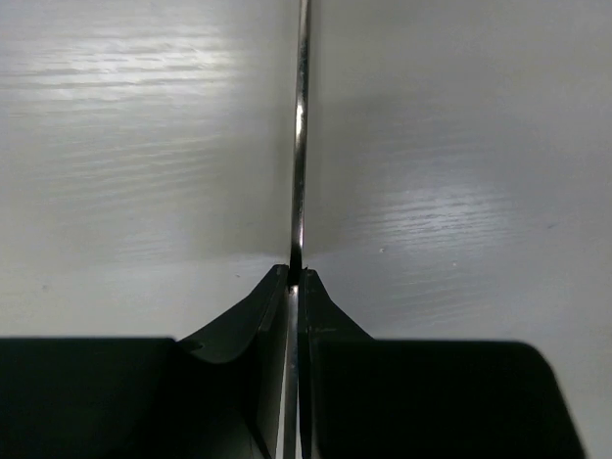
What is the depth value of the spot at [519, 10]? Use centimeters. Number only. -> 12.3
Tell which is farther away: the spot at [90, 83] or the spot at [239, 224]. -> spot at [239, 224]
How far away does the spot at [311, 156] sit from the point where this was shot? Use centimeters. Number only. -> 14.0
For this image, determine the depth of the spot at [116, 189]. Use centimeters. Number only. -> 14.0
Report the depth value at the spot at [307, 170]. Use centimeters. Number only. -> 14.2
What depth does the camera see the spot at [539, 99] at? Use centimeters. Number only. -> 13.6
